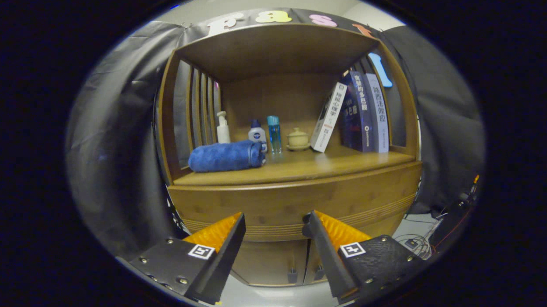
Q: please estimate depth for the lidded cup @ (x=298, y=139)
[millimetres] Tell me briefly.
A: The depth is 460 mm.
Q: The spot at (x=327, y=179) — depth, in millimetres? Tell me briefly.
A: The spot at (x=327, y=179) sits about 216 mm away.
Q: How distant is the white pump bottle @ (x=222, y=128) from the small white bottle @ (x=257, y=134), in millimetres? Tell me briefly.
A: 124 mm or so.
